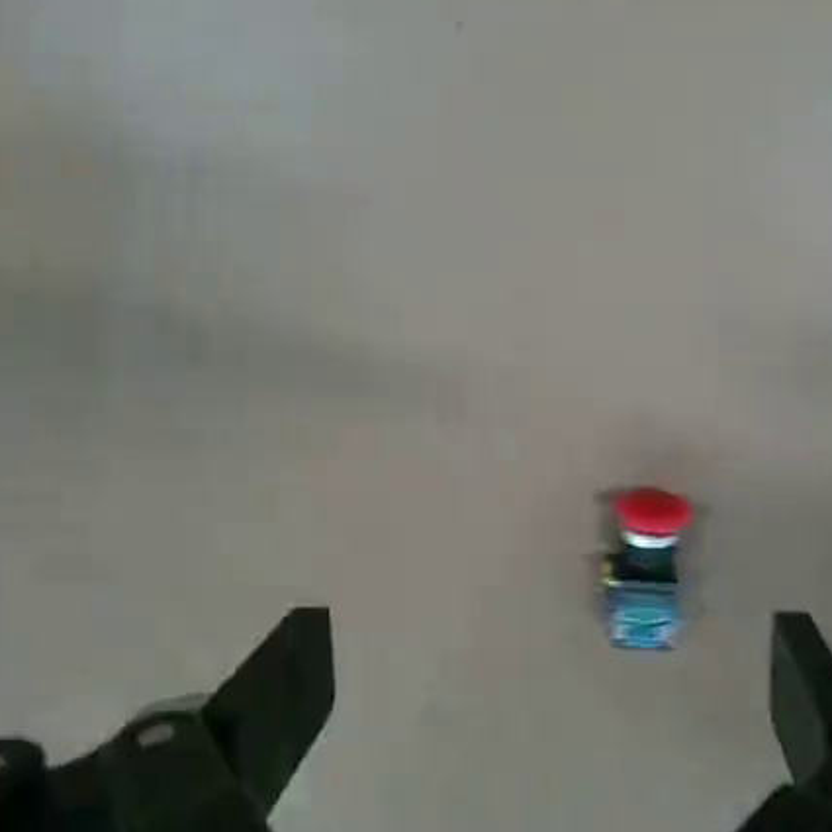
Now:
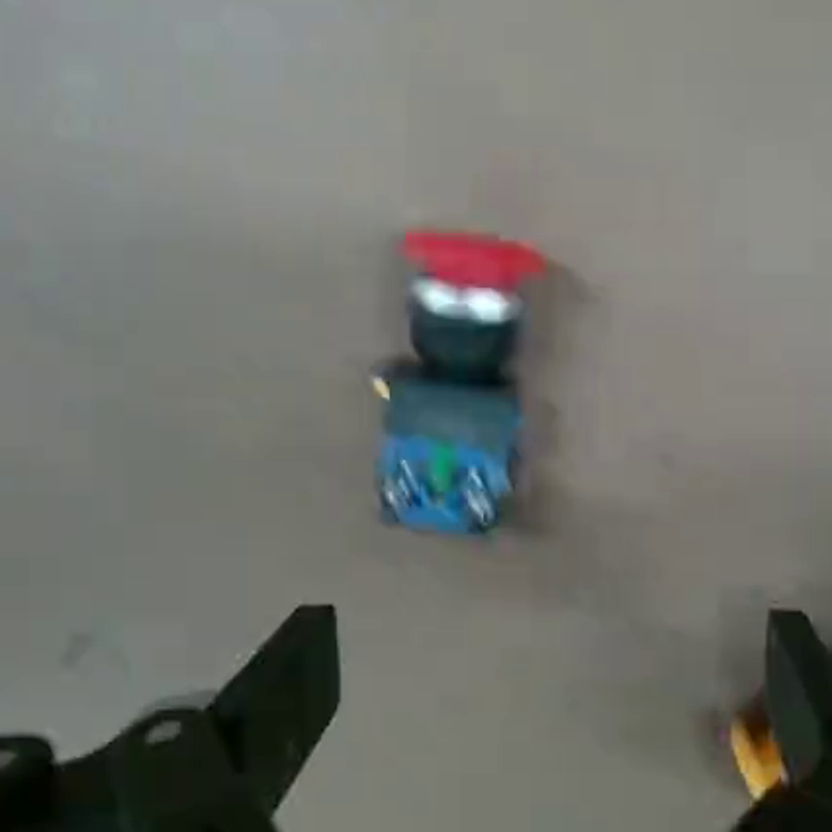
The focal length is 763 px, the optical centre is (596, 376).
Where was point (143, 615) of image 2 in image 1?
[471, 702]
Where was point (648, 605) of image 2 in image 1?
[747, 681]
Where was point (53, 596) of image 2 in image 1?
[421, 694]
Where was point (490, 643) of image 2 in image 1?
[662, 705]
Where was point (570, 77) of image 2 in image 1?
[703, 423]
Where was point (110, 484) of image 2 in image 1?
[453, 636]
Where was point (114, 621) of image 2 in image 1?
[455, 706]
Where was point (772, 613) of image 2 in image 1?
on the gripper
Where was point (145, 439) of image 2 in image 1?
[473, 613]
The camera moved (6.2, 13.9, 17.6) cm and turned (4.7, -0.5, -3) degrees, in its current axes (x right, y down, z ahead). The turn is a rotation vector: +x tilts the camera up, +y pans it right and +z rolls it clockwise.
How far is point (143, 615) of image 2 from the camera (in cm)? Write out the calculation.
In image 1: (471, 702)
Lens distortion: small
Without the rotation = (471, 702) rotated by (-4.7, 0.5, 3) degrees = (454, 771)
Parallax in x = 454 - 143 = 311 px
Pixels from centre = 454 - 596 = -142 px
Depth = (focal length * move right - pixels from centre * move ahead) / parallax = (763 * 6.2 - (-142) * 17.6) / 311 = (4730.6 - (-2499.2)) / 311 = 7229.8 / 311 = 23.2 cm
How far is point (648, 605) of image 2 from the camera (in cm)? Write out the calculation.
In image 1: (747, 681)
Lens distortion: small
Without the rotation = (747, 681) rotated by (-4.7, 0.5, 3) degrees = (741, 765)
Parallax in y = 765 - 605 = 160 px
Pixels from centre = 765 - 376 = 389 px
Depth = (focal length * move down - pixels from centre * move ahead) / parallax = (763 * 13.9 - 389 * 17.6) / 160 = (10605.7 - 6846.4) / 160 = 3759.3 / 160 = 23.5 cm
